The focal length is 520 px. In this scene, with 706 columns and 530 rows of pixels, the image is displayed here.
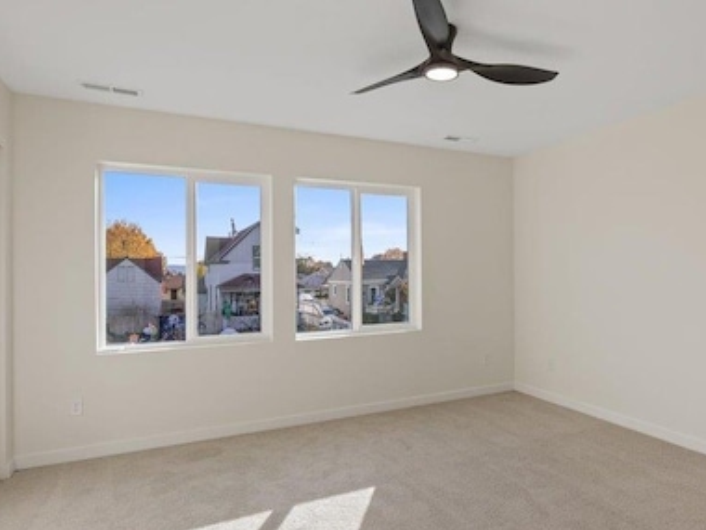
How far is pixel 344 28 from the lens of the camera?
2.71 meters

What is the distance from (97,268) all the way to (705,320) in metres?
4.47

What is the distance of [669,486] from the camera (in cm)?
299

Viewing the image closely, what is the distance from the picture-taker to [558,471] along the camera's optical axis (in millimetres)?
3295

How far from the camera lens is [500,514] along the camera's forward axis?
109 inches

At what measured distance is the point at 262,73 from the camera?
334cm

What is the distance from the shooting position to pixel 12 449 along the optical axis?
380 cm

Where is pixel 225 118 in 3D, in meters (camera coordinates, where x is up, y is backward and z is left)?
(1.17, -4.31, 0.99)

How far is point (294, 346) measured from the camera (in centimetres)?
458

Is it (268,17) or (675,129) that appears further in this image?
(675,129)

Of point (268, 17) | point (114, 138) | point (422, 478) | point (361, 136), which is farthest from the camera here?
point (361, 136)

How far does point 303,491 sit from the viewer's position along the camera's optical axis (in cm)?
322

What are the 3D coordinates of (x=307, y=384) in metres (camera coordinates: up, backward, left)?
(-1.03, -4.60, 0.37)

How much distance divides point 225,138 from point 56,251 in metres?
1.47

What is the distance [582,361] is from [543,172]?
1919 millimetres

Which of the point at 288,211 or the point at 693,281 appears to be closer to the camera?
the point at 693,281

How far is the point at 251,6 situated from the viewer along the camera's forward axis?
2.54m

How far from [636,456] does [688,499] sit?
68 cm

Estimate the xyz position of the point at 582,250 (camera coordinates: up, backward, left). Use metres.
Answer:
(0.14, -4.60, -2.14)

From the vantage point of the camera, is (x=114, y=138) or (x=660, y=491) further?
(x=114, y=138)

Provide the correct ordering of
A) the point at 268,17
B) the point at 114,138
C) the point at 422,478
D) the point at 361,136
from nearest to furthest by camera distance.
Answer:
the point at 268,17, the point at 422,478, the point at 114,138, the point at 361,136

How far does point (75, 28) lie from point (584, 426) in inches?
174

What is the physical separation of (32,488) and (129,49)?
107 inches
